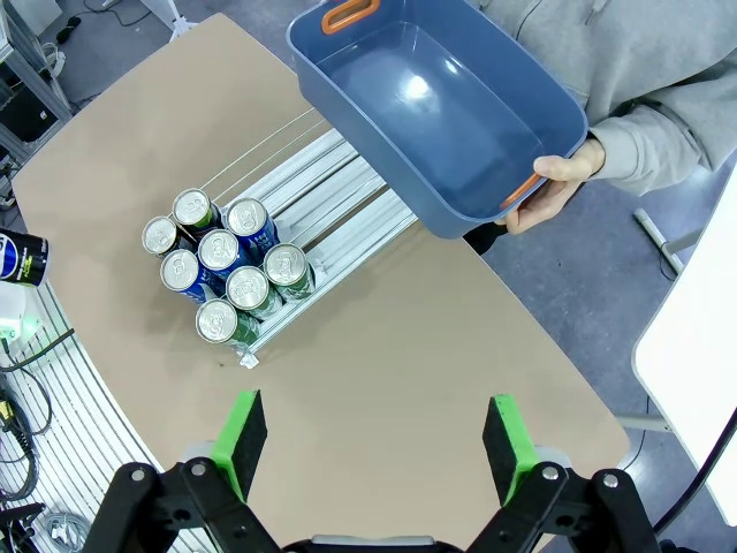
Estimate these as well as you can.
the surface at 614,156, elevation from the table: 271 millimetres
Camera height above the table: 610 millimetres
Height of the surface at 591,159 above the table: 277 millimetres
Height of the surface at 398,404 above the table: 0 millimetres
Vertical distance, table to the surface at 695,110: 322 millimetres
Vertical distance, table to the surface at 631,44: 343 millimetres
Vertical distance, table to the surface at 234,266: 128 millimetres
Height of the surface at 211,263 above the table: 142 millimetres
